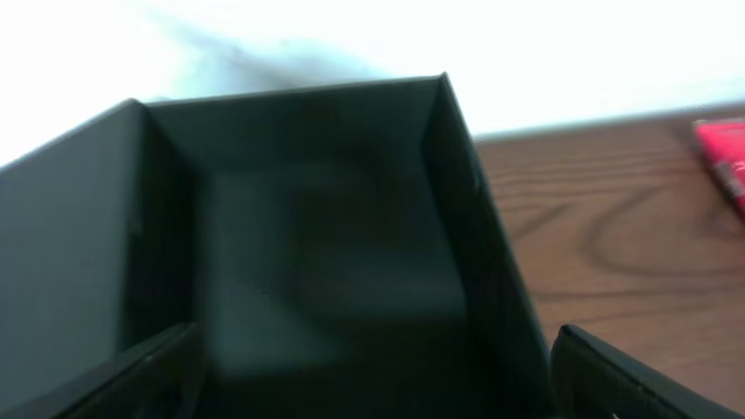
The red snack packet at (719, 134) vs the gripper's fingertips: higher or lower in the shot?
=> higher
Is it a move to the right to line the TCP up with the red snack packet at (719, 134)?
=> yes
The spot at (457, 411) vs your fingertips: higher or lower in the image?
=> lower
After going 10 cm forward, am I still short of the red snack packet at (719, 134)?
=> yes
